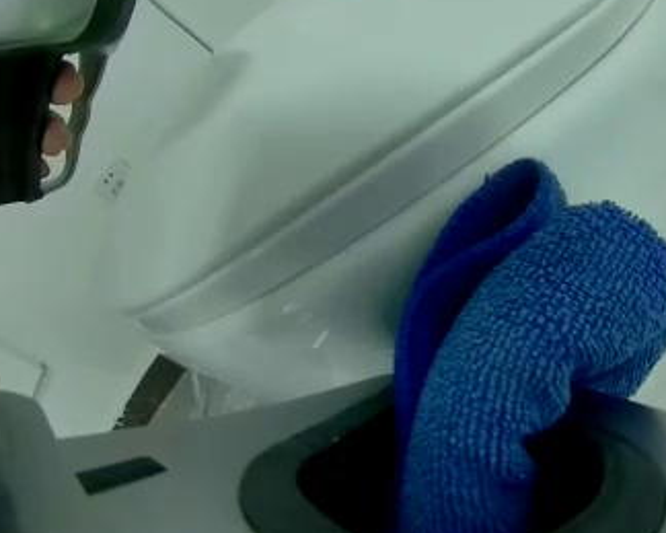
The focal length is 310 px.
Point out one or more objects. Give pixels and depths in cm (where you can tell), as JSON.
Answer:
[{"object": "blue cloth", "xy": [525, 324], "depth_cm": 6.0}, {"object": "toilet", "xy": [266, 324]}]

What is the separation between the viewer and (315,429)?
7.7 centimetres

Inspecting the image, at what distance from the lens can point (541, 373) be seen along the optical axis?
5.6 cm

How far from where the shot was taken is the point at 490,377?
0.061 metres

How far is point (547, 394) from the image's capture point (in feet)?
0.181

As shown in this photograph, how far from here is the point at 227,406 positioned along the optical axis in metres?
0.768
